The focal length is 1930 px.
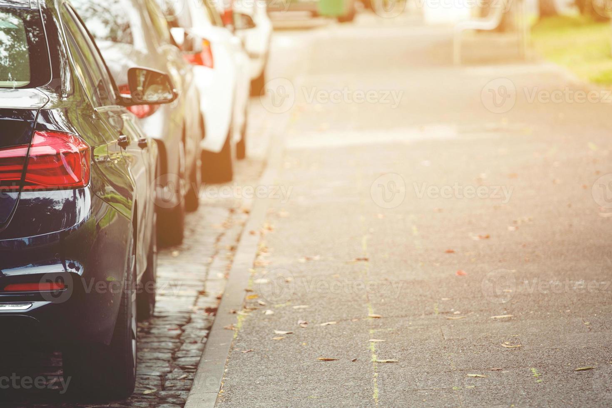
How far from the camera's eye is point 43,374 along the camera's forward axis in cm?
985

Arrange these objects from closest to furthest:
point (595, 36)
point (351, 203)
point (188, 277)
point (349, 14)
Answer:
point (188, 277) < point (351, 203) < point (595, 36) < point (349, 14)

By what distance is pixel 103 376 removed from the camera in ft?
28.6

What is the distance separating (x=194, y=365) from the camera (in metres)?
10.4

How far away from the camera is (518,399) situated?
27.9 feet

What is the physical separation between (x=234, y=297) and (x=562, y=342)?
3.07 meters

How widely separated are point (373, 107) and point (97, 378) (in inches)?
851

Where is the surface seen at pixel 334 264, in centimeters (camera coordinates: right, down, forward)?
(20, 43, 1383)

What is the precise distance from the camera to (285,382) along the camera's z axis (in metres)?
9.34

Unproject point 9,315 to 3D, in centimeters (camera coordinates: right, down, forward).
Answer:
(-113, 43, 736)

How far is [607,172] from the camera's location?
1911cm

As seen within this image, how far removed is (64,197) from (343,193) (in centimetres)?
1139

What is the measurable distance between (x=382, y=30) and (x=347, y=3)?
8.07 m

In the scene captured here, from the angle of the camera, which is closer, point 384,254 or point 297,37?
point 384,254

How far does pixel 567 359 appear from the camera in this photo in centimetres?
944

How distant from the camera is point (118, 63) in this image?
13.9 metres

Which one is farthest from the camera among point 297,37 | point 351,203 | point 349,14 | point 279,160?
point 349,14

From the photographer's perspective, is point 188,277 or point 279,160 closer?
point 188,277

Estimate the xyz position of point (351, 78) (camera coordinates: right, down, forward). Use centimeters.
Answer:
(84, -235, 3612)

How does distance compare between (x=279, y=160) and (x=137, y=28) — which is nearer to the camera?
(x=137, y=28)

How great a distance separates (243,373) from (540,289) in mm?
2965

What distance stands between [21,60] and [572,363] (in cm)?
300

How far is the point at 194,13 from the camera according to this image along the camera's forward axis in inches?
798
